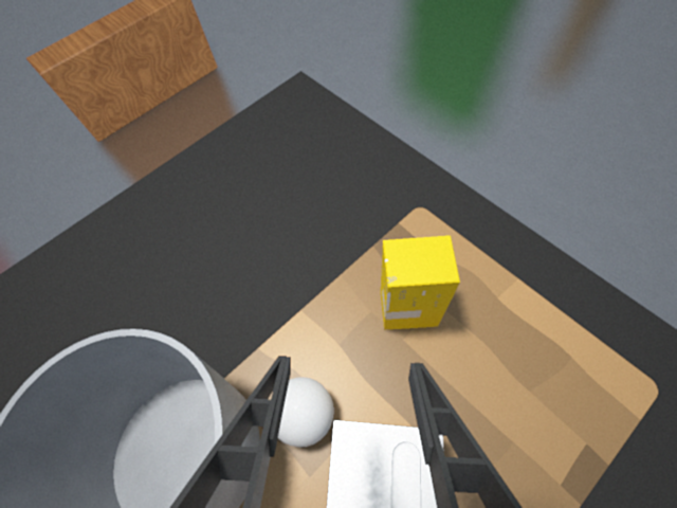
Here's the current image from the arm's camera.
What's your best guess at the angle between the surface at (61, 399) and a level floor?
86 degrees
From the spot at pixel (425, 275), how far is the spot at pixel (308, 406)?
128 mm
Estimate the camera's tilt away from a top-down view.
28 degrees
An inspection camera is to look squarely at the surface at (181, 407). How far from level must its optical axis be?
90 degrees
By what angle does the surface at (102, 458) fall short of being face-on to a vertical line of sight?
85 degrees
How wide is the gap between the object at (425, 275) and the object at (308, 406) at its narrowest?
74 mm
